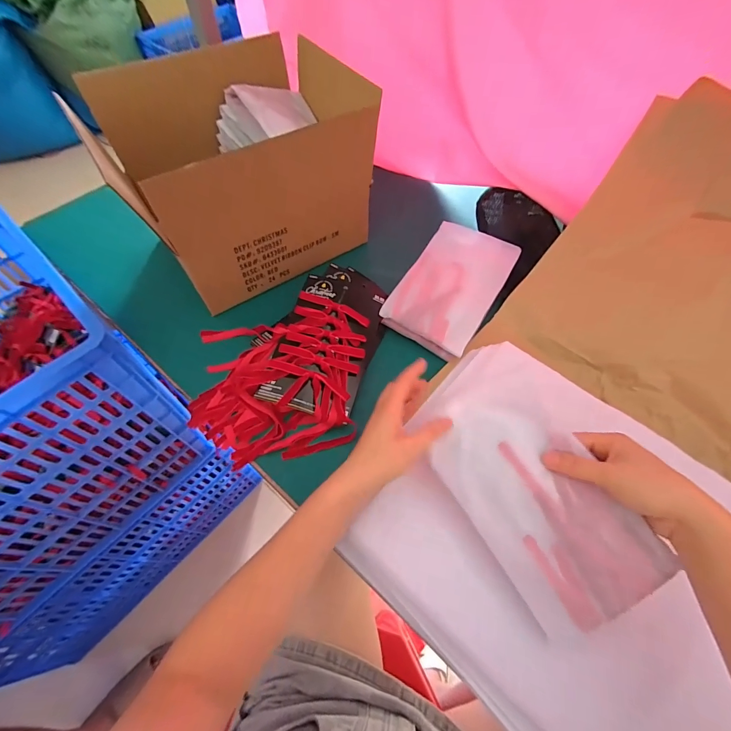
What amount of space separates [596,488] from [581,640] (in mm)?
127

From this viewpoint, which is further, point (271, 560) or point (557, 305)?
point (557, 305)

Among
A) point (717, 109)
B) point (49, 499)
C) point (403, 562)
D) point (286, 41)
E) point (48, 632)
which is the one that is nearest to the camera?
point (403, 562)

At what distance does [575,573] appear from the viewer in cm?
31.0

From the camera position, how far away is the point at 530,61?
0.542 metres

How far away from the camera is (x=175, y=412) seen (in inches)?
25.24

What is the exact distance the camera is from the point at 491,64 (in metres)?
0.556

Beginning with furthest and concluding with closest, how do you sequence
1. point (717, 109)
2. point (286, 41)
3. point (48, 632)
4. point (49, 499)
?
point (48, 632) → point (286, 41) → point (49, 499) → point (717, 109)

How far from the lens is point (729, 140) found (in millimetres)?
416

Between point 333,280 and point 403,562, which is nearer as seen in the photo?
point 403,562

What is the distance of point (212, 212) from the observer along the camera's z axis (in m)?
0.418

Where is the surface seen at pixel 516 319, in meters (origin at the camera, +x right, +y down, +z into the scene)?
(0.225, -0.068, 0.533)

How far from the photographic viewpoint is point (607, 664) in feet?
0.992

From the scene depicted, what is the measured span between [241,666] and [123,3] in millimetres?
2867

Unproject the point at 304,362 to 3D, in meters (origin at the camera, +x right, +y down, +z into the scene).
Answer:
(-0.080, -0.003, 0.465)

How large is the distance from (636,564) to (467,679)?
0.183 m

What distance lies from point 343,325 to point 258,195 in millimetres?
193

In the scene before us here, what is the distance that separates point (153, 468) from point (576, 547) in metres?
0.696

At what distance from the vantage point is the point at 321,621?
50.4 centimetres

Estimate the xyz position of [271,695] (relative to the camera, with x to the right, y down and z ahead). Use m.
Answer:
(-0.116, 0.406, 0.440)

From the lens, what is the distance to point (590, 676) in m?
0.300

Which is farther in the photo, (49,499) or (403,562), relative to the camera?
(49,499)

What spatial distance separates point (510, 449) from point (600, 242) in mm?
348
